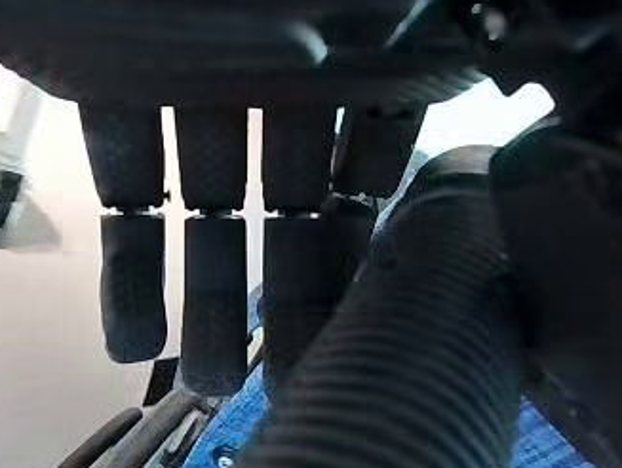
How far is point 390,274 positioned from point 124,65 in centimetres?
4.0

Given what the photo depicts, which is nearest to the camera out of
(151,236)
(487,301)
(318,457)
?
(318,457)

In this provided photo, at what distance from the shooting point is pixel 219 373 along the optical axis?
0.129m

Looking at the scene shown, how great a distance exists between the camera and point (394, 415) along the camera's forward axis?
0.052 metres

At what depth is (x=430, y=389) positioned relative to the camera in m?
0.055

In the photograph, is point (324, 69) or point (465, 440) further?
point (324, 69)

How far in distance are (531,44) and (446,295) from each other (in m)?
0.027

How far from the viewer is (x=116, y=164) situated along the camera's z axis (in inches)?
4.80

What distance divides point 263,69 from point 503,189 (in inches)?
1.27

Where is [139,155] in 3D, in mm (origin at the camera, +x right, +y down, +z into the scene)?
(-36, -17, 122)

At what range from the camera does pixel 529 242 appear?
0.215 feet

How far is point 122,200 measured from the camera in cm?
12.7

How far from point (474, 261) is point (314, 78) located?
0.031 metres

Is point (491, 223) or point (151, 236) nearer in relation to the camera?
point (491, 223)

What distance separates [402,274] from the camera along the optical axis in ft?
0.232

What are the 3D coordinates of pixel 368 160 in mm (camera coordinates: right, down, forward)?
(12, -16, 129)

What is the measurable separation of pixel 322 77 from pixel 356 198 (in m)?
0.057

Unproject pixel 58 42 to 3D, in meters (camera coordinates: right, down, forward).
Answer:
(-0.028, -0.021, 0.064)

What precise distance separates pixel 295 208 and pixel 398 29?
6.8 centimetres

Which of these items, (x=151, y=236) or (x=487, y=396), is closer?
(x=487, y=396)

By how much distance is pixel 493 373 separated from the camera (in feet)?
0.203

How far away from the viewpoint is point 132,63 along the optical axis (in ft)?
0.226

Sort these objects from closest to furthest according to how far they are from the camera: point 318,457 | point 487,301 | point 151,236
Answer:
point 318,457 < point 487,301 < point 151,236
